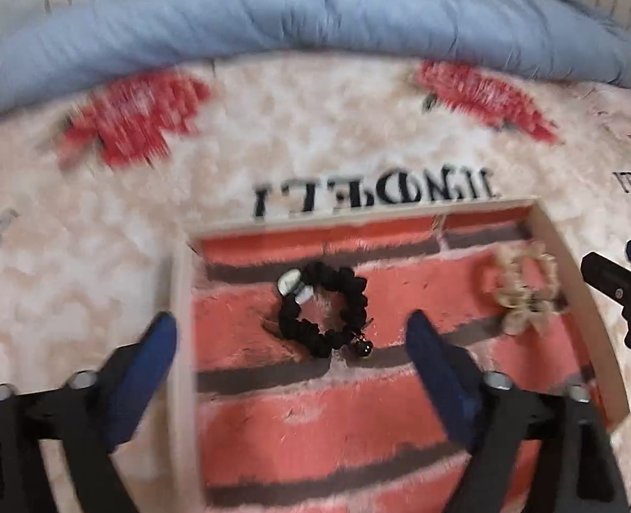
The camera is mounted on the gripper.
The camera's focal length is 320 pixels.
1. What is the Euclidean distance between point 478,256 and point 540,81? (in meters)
I get 0.643 meters.
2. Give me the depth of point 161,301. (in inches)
8.6 inches.
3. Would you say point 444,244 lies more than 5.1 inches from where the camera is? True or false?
true
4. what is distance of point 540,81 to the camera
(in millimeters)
Looks like 546 millimeters.
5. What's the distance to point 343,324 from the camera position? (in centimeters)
Roughly 21.7 centimeters.
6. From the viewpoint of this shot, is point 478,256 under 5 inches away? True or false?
false
